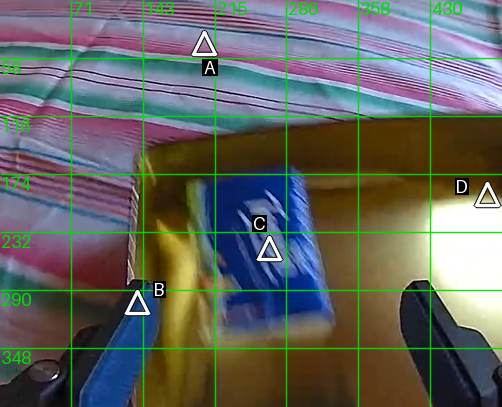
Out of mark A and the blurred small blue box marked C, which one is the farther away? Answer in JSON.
{"estimate": "mark A"}
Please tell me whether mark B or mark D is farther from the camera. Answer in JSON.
{"estimate": "mark D"}
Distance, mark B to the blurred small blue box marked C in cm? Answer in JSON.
{"estimate_cm": 8.2}
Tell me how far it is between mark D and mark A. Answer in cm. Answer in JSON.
{"estimate_cm": 22.7}
